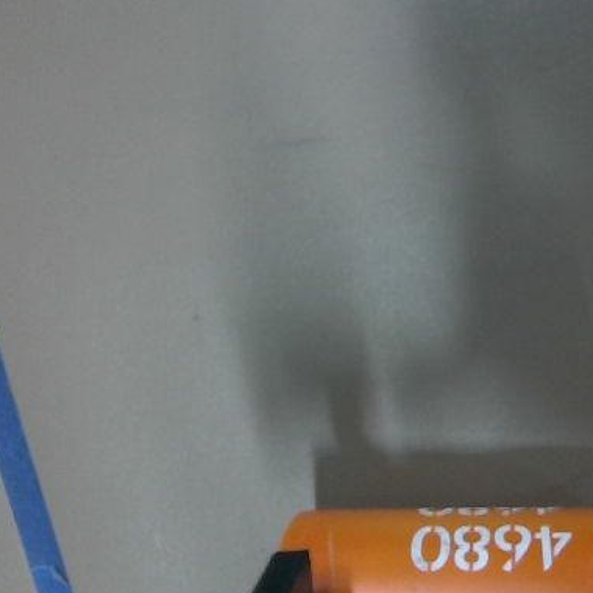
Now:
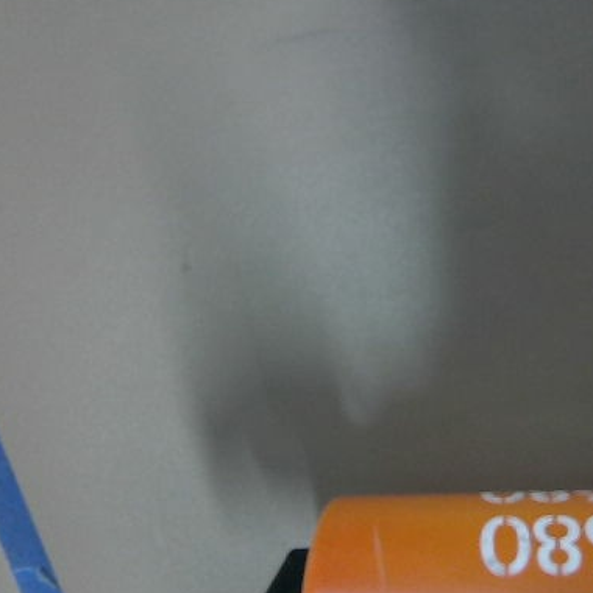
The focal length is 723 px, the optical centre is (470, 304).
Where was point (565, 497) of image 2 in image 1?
[485, 511]
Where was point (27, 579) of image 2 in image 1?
[42, 576]
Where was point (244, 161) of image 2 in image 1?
[249, 235]
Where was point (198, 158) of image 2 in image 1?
[213, 232]
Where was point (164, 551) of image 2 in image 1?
[162, 554]
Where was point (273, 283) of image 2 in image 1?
[267, 332]
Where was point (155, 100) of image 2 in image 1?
[181, 185]
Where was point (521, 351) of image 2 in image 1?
[465, 394]
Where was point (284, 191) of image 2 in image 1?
[280, 260]
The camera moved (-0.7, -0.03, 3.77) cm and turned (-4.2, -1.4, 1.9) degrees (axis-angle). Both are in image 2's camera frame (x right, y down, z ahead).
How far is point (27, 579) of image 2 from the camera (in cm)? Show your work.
Same point in image 1: (42, 576)
Lens distortion: small
Without the rotation = (42, 576) rotated by (4.2, 1.4, -1.9) degrees = (84, 527)
Shift in x = 84 - 27 = 57 px
Pixels from centre = 84 - 470 = -386 px
Depth = (focal length * move right - pixels from centre * move ahead) / shift = (723 * (-0.7) - (-386) * 3.77) / 57 = (-506.1 - (-1455.22)) / 57 = 949.12 / 57 = 16.7 cm
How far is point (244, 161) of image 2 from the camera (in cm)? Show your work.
Same point in image 1: (249, 235)
Lens distortion: small
Without the rotation = (249, 235) rotated by (4.2, 1.4, -1.9) degrees = (263, 189)
Shift in y = 189 - 161 = 28 px
Pixels from centre = 189 - 304 = -115 px
Depth = (focal length * move down - pixels from centre * move ahead) / shift = (723 * (-0.03) - (-115) * 3.77) / 28 = (-21.69 - (-433.55)) / 28 = 411.86 / 28 = 14.7 cm
